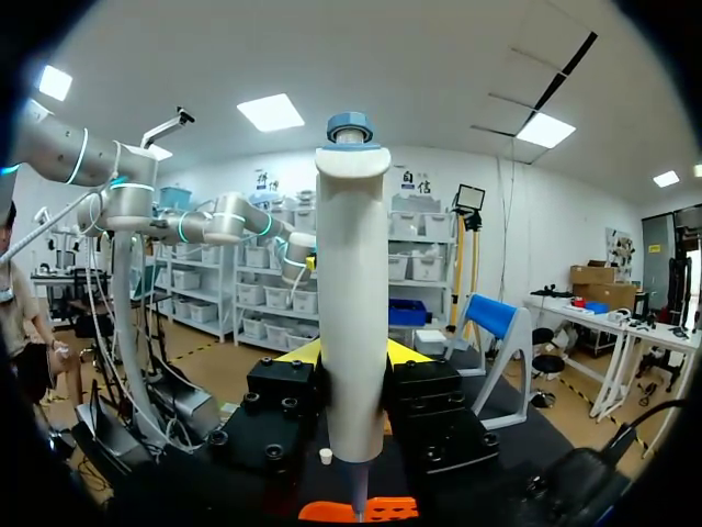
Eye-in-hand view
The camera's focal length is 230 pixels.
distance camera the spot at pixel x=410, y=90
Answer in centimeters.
164.4 centimeters
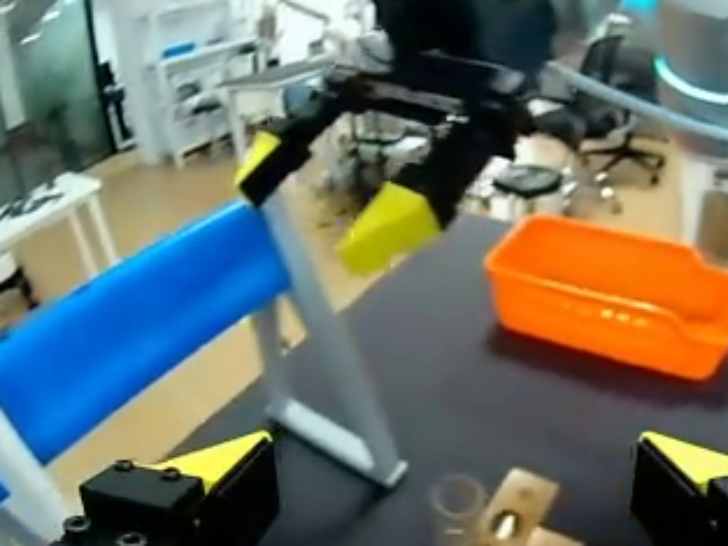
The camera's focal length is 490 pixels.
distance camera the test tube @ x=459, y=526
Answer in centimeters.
17.8 centimeters
